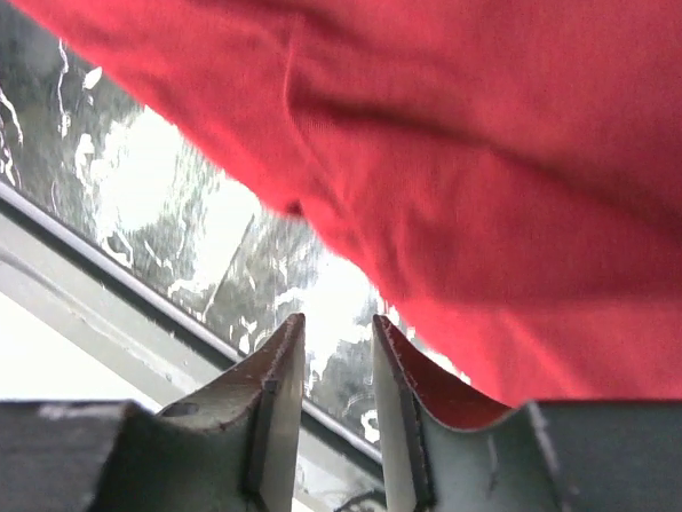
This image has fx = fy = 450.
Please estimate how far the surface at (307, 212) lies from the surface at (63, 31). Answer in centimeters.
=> I get 13.2 centimeters.
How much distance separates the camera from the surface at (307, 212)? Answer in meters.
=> I'd estimate 0.186 meters.
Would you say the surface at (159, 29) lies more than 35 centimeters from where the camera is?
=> no
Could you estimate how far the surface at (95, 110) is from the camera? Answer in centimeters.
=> Estimated at 23.1 centimeters.
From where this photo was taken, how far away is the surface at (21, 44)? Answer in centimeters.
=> 22.5 centimeters from the camera.
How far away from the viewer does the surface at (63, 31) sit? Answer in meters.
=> Roughly 0.194 meters from the viewpoint.
